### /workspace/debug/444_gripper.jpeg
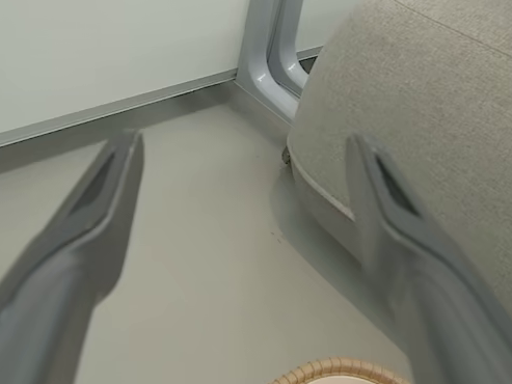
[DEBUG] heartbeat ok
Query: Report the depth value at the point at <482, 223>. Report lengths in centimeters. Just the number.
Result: 41.2
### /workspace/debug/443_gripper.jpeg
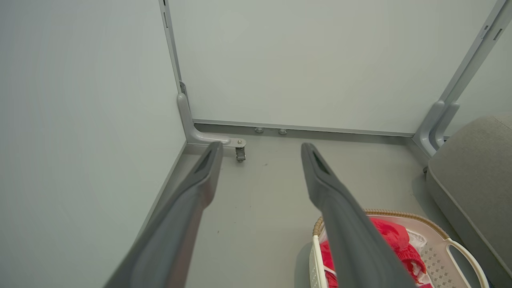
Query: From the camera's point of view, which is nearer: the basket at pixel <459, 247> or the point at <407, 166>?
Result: basket at pixel <459, 247>
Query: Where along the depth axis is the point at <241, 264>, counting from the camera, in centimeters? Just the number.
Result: 43.5
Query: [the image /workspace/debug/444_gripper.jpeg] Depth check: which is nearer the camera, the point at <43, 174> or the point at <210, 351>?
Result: point at <210, 351>
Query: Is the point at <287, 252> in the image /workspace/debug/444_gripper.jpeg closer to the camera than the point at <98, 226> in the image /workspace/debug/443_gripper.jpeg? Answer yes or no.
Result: no
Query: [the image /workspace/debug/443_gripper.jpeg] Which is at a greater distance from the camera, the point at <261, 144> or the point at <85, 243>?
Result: point at <261, 144>
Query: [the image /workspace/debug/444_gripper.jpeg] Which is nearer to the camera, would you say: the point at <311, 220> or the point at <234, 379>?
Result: point at <234, 379>
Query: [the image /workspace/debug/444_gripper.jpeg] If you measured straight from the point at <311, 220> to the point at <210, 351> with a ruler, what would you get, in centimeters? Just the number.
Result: 21.8
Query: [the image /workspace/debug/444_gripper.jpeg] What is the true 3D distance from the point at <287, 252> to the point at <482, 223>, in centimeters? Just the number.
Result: 23.6
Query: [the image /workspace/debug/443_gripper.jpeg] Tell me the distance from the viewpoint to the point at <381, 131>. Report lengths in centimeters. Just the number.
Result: 74.9
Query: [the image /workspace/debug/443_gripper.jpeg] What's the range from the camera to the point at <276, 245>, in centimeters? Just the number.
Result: 47.1
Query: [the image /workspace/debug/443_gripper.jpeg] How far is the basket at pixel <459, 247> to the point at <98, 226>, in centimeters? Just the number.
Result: 62.2
